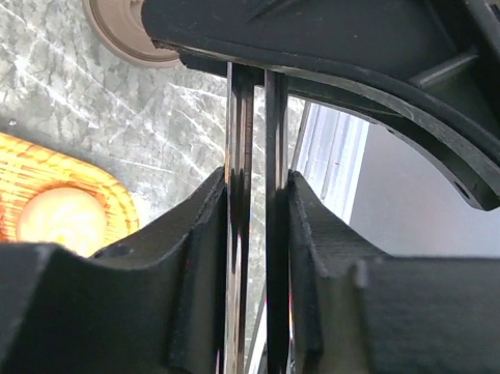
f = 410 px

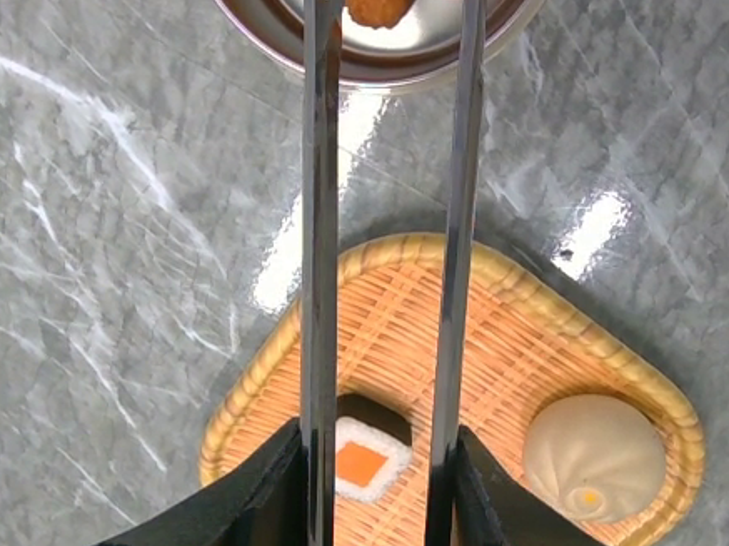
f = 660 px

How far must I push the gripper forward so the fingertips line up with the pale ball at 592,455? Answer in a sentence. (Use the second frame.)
Measured along the approach axis, the fingertips are short of the pale ball at 592,455 by 56 millimetres.

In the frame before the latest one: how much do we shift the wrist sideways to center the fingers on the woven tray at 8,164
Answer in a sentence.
The horizontal offset in the image from the tool tip to the woven tray at 8,164 is 186 millimetres left.

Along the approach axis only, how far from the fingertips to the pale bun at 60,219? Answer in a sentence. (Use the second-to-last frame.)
Along where the gripper points, the separation between its tips and the pale bun at 60,219 is 46 millimetres.

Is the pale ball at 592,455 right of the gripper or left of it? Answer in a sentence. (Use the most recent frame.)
The pale ball at 592,455 lies to the gripper's right.

